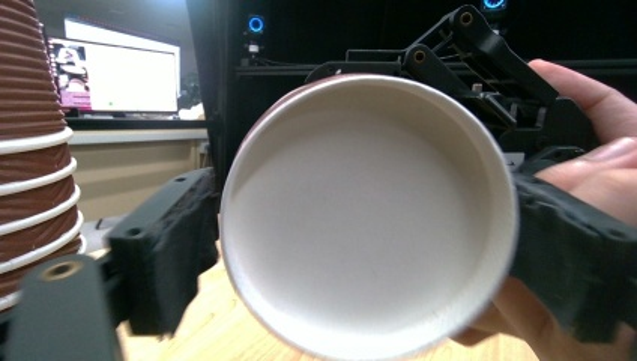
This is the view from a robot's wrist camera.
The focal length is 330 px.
Q1. Please report the distance between the lens and point (x=149, y=232). Use a full sentence.
A1. The camera's distance to point (x=149, y=232) comes out to 6.7cm.

Q2. For point (x=604, y=71) and point (x=220, y=339), which is farther from the camera? Use a full sentence.
A2. Comparing point (x=604, y=71) with point (x=220, y=339), the object at greater depth is point (x=604, y=71).

Q3. Figure out whether point (x=413, y=196) or point (x=86, y=83) is nearer the camera. Use a full sentence.
A3. The nearer to the camera, of point (x=86, y=83) and point (x=413, y=196), is point (x=413, y=196).

Q4. How far away from the viewer does point (x=338, y=32) sit? Use a full sentence.
A4. The distance from the camera to point (x=338, y=32) is 123.5cm.

Q5. How far back from the lens is point (x=68, y=63)? Use a full sentence.
A5. In camera coordinates, point (x=68, y=63) has a depth of 159.2cm.

